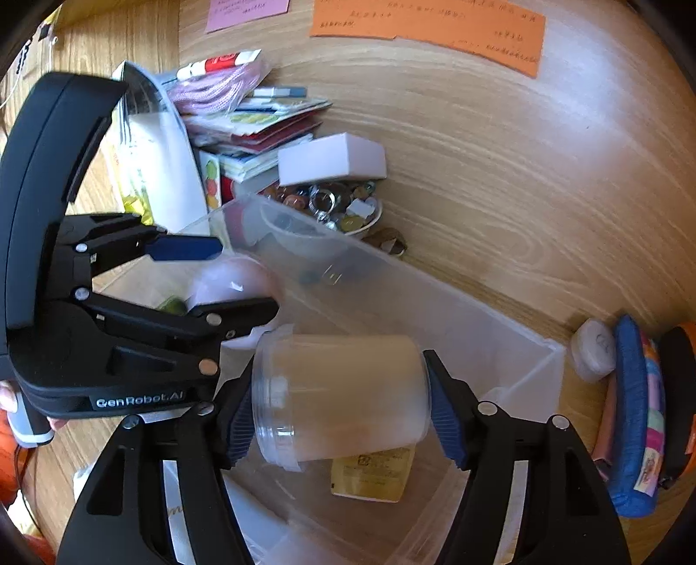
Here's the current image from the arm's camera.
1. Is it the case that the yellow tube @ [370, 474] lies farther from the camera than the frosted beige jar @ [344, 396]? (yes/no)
Yes
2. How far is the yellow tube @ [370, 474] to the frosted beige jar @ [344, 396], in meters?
Approx. 0.061 m
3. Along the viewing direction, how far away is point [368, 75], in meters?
Approx. 0.184 m
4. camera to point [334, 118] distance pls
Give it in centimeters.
Approx. 23.0 cm
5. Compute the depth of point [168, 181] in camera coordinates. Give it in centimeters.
Approx. 22.3 cm
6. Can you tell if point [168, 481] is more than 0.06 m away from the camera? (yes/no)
Yes
